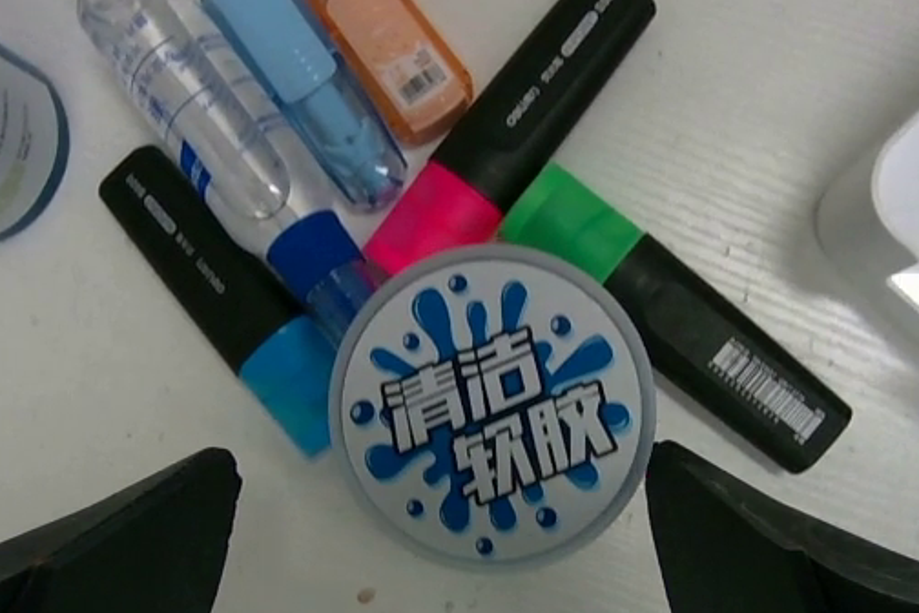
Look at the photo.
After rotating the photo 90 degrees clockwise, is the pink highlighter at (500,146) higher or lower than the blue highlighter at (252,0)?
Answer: lower
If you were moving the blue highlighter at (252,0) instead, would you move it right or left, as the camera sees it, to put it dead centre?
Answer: right
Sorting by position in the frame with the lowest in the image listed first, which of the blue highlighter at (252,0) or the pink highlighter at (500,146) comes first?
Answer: the pink highlighter
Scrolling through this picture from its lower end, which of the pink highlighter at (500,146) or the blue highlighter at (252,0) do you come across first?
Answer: the pink highlighter
